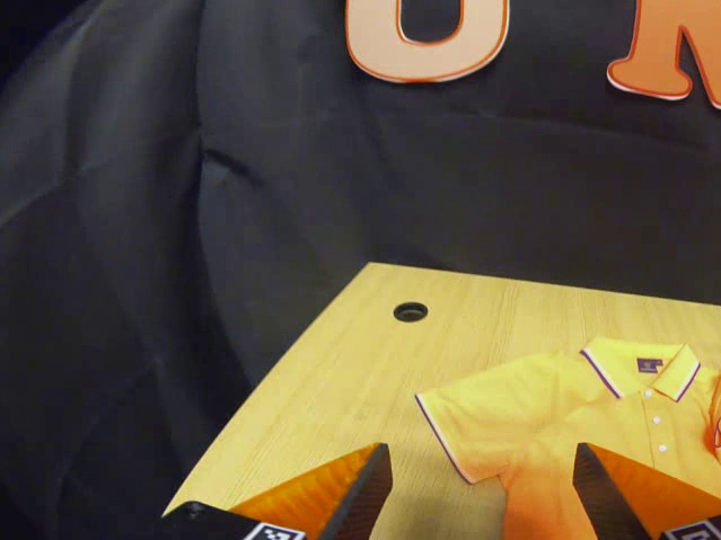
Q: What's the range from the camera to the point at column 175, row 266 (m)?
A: 0.636 meters.
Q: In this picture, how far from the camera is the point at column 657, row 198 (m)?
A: 0.395 meters.
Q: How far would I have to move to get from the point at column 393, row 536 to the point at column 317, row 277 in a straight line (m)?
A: 0.569 meters.
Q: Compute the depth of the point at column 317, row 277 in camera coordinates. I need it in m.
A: 0.748 meters.
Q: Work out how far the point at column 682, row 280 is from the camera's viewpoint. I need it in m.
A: 0.434 meters.
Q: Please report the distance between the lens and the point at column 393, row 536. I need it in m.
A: 0.251 meters.
